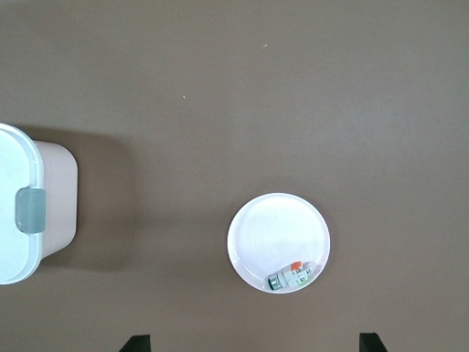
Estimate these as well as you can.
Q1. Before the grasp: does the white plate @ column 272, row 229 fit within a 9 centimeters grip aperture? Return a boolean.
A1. False

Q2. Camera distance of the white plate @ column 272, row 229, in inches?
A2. 25.2 inches.

